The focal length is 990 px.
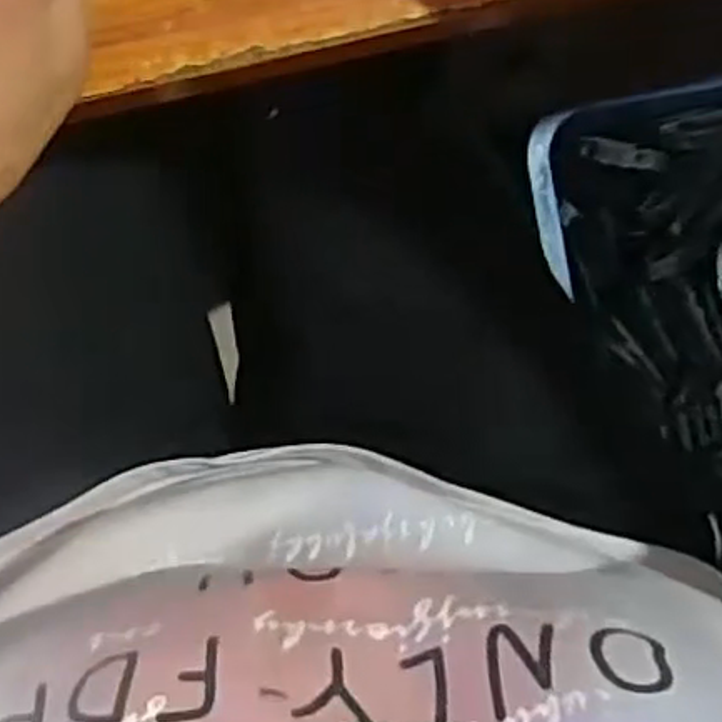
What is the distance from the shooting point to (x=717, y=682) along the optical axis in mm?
265

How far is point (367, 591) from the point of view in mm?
302

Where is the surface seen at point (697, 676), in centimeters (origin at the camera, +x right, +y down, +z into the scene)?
(7.5, 7.1, 26.6)

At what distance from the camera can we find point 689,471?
74.7cm

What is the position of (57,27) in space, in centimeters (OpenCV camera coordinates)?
(-8.9, -9.9, 27.3)

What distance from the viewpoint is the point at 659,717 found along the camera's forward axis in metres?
0.256

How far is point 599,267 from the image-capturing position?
0.738 meters

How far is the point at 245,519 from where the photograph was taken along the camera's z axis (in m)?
0.375

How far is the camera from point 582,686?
0.267 metres

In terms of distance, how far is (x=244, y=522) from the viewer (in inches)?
14.72

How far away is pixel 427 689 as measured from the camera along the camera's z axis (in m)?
0.273

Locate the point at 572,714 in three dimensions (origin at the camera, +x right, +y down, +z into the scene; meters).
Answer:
(0.046, 0.081, 0.262)
